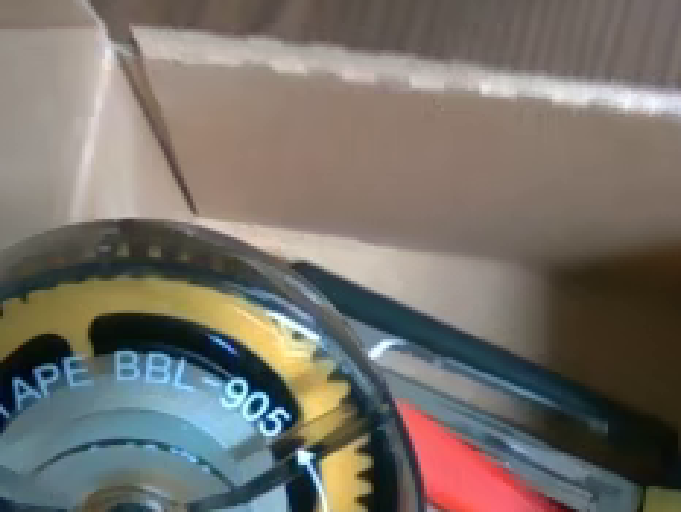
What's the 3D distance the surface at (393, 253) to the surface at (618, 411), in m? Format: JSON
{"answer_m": 0.062}
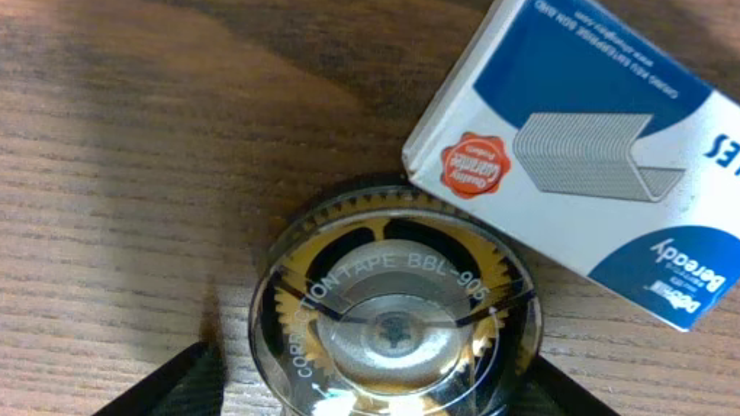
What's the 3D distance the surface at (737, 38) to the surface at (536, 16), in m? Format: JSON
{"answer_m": 0.038}
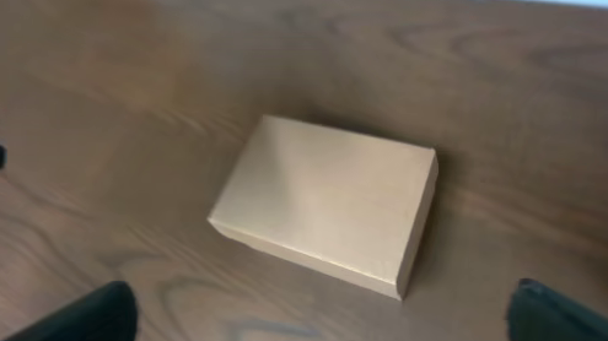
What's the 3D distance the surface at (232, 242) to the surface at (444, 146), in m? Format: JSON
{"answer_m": 0.290}
